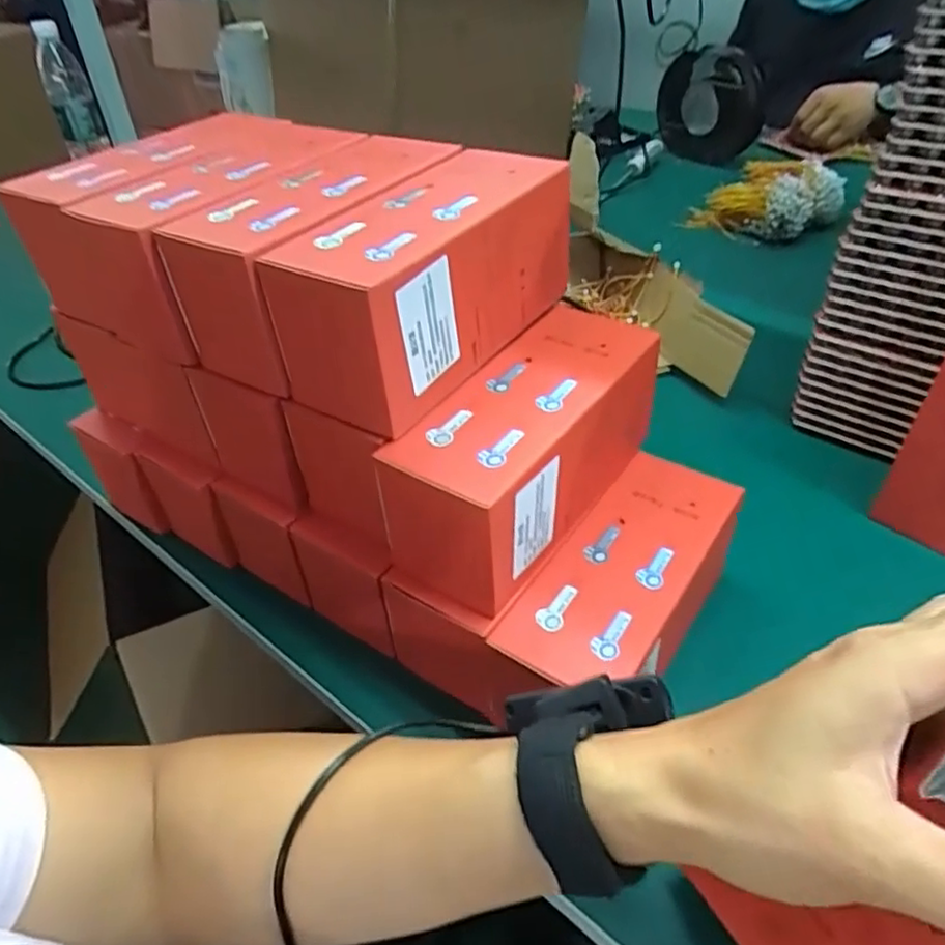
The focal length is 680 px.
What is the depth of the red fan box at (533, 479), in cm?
41.1
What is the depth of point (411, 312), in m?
0.35
